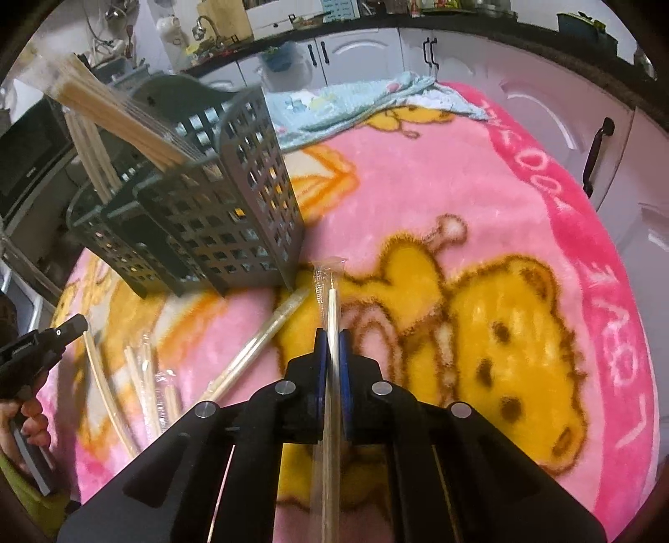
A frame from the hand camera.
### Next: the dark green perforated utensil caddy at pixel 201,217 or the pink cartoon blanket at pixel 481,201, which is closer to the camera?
The dark green perforated utensil caddy.

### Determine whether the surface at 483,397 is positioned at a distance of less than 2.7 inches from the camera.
No.

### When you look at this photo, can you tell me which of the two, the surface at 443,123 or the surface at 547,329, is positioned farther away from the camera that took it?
The surface at 443,123.

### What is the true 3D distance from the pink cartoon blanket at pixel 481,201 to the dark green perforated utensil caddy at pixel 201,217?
8.1 inches.

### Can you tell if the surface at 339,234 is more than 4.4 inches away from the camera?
Yes.

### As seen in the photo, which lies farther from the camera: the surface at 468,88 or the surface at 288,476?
The surface at 468,88.

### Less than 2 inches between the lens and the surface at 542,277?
No.

